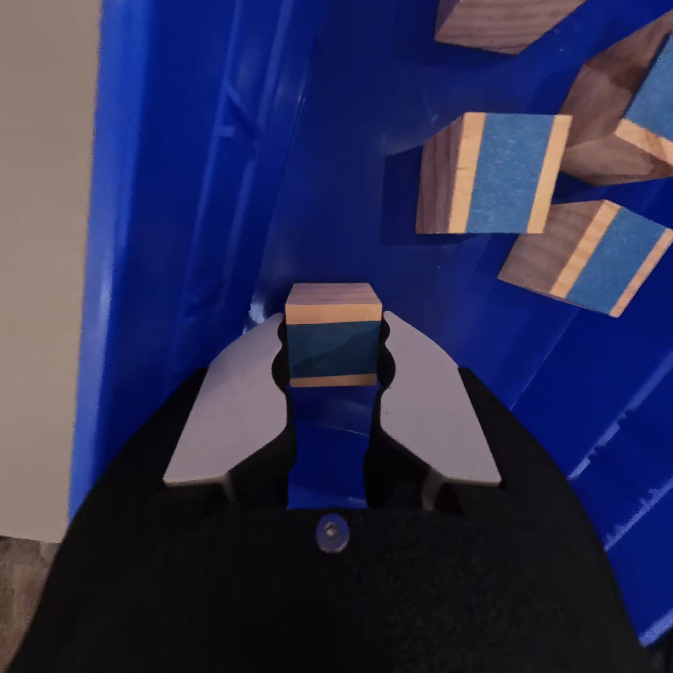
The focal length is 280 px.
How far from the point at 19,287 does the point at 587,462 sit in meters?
0.30

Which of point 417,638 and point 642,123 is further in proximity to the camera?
point 642,123

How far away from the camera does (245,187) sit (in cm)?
9.1

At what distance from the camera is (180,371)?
0.09m

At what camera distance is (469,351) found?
175 millimetres

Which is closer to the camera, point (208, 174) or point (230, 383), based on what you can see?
point (208, 174)

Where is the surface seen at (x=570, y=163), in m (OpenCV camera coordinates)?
(0.107, -0.080, 0.130)

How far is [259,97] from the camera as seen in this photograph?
0.254 feet

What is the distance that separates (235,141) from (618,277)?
0.16m

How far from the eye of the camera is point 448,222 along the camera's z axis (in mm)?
109

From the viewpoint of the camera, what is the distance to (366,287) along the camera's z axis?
0.445ft

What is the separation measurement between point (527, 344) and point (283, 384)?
0.508ft

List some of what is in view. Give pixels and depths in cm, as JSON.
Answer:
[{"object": "small wooden cube", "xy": [333, 337], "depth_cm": 11.5}, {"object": "blue bin", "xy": [225, 218], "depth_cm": 8.3}]

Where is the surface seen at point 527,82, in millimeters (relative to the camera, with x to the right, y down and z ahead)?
(85, -113, 125)

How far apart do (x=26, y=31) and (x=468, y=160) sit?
0.18 meters

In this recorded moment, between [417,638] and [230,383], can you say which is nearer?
[417,638]

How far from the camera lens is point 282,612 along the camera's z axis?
0.133 feet

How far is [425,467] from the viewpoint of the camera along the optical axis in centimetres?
6.3
